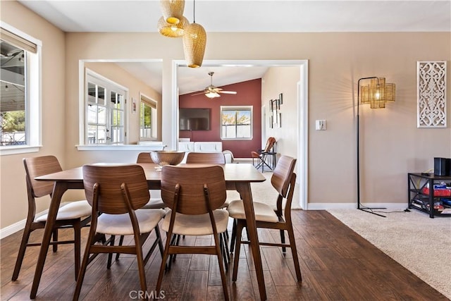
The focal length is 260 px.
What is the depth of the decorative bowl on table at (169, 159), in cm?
193.3
